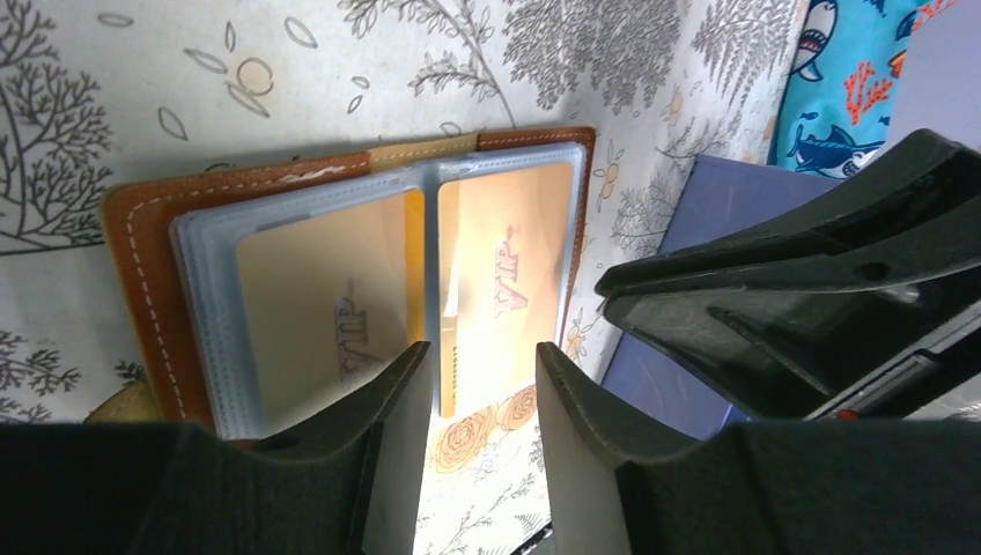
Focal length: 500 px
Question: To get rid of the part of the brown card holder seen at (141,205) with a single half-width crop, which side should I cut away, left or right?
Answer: Left

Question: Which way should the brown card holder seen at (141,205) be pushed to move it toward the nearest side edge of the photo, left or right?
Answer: Left

